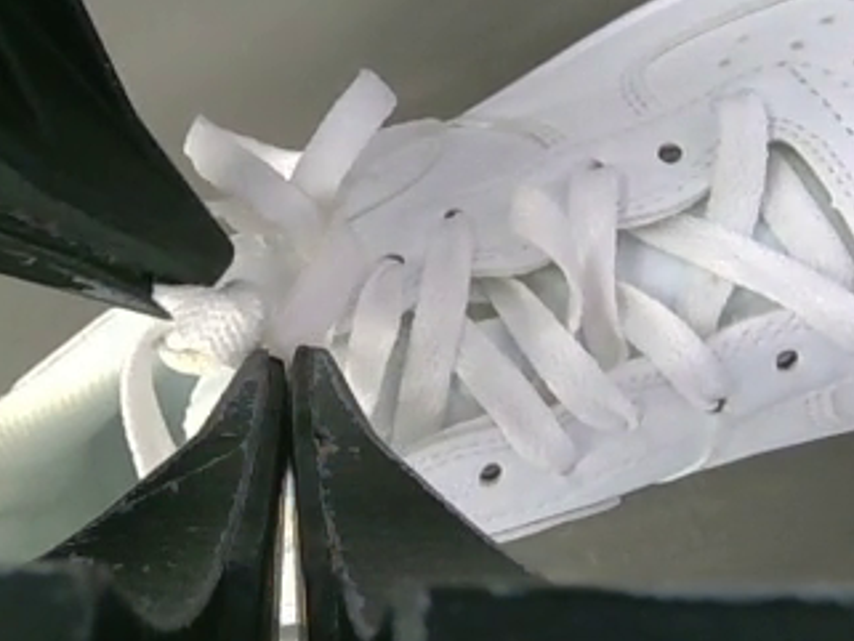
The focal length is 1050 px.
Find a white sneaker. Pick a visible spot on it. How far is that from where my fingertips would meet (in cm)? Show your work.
Where the fingertips would meet: at (290, 374), depth: about 14.9 cm
White sneaker: at (839, 190), depth: about 16.7 cm
Forward = object depth - fingertip depth = 16.7 - 14.9 = 1.8 cm
Right of the fingertips: about 8.8 cm
Down from the fingertips: about -2.7 cm
Total distance = sqrt(forward^2 + right^2 + down^2) = sqrt(1.8^2 + 8.8^2 + (-2.7)^2) = 9.4 cm
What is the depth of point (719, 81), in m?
0.185
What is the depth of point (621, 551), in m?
0.254
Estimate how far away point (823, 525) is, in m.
0.232
